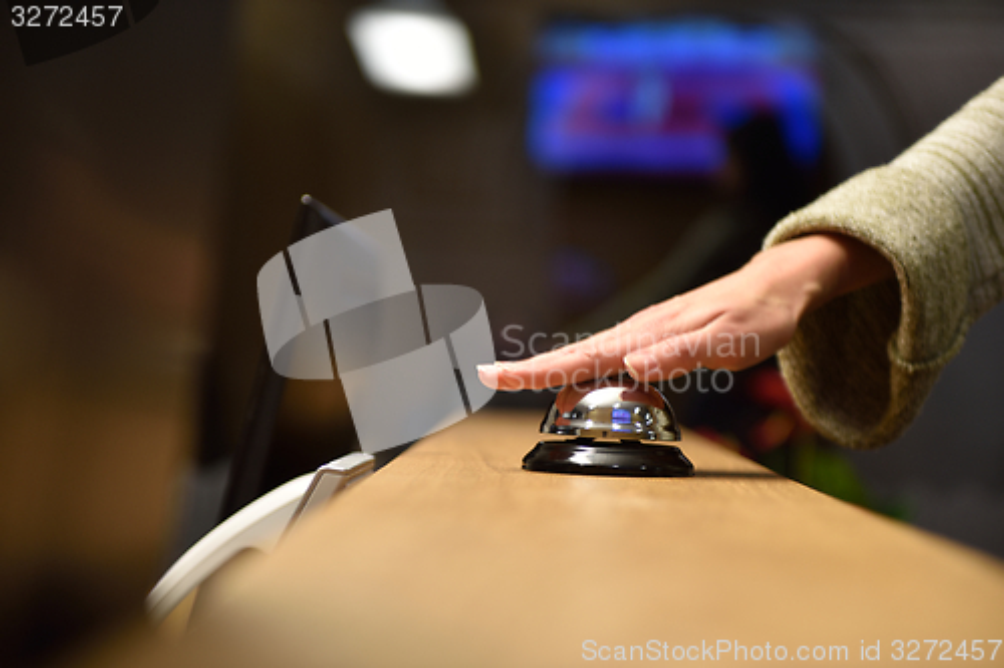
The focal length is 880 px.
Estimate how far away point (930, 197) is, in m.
0.514
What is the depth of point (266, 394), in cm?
57.1
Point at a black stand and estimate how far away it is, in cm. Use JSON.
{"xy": [607, 458], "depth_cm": 43.9}
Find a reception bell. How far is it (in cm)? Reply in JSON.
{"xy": [611, 432], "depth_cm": 44.7}
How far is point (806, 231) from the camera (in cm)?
52.9
